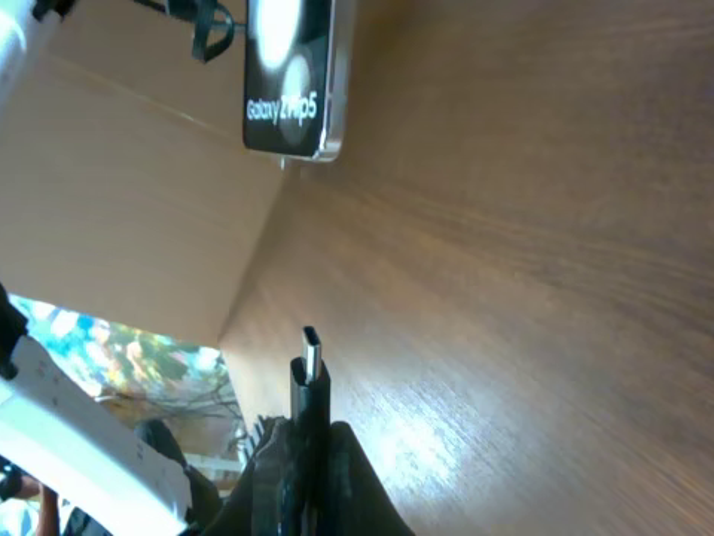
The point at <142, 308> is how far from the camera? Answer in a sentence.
Measured from the camera, the point at <142, 308> is 34.9 inches away.
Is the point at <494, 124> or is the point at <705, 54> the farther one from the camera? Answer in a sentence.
Of the point at <494, 124> and the point at <705, 54>, the one sitting further away is the point at <494, 124>.
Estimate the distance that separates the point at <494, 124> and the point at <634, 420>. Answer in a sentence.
From the point at <494, 124> to the point at <634, 420> it is 11.1 inches.
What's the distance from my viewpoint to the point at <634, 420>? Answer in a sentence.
From the lens, the point at <634, 420> is about 11.0 inches away.
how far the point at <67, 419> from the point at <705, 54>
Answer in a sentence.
Measured in 3D, the distance from the point at <67, 419> to the point at <705, 54> is 18.6 inches.
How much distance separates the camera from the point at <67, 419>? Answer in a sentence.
Seen from the camera, the point at <67, 419> lies at a depth of 12.3 inches.
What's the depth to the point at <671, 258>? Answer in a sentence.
The camera sees the point at <671, 258> at a depth of 11.4 inches.
